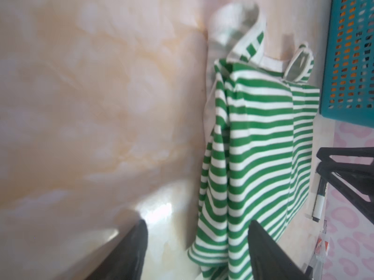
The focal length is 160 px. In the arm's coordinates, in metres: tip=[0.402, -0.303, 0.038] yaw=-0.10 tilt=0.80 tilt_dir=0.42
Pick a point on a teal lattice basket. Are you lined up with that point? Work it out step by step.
Teal lattice basket: pixel (366, 61)
Where the gripper would land, going straight down: (173, 213)
Offset right in the image ≈ 0.333 m
Offset up in the image ≈ 0.155 m
Image right, in the arm's axes = (cos(yaw), sin(yaw)) = (cos(-0.10), sin(-0.10)) = (0.995, -0.100)
Image up, in the arm's axes = (-sin(yaw), cos(yaw)) = (0.100, 0.995)
Move = offset right · image right + offset up · image up = 0.333 · (0.995, -0.100) + 0.155 · (0.100, 0.995) = (0.347, 0.121) m
Goal = tip + move = (0.402, -0.303) + (0.347, 0.121) = (0.749, -0.182) m
Distance to move = √(0.347² + 0.121²) = 0.367 m
Lined up (within 0.02 m)? 0.367 ≥ 0.02, so no
